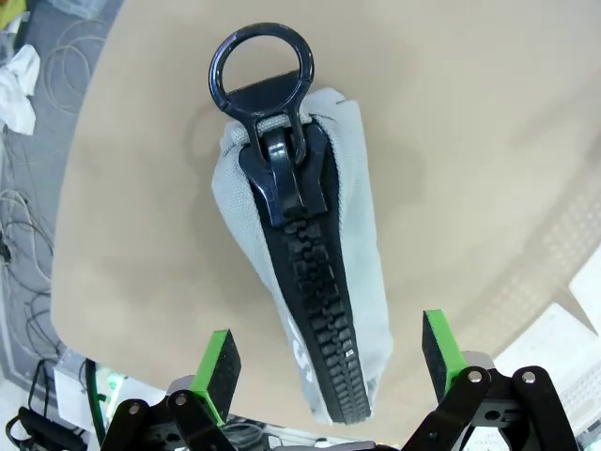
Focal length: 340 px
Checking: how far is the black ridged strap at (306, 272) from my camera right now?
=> approximately 0.126 metres
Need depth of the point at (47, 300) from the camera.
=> approximately 1.422 metres
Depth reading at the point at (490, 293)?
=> approximately 0.264 metres
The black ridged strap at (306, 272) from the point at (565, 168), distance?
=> approximately 0.227 metres
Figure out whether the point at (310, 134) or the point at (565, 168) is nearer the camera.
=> the point at (310, 134)
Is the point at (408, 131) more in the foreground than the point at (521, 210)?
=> yes
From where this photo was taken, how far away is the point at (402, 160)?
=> approximately 0.202 metres
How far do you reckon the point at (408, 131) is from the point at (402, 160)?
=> approximately 0.019 metres
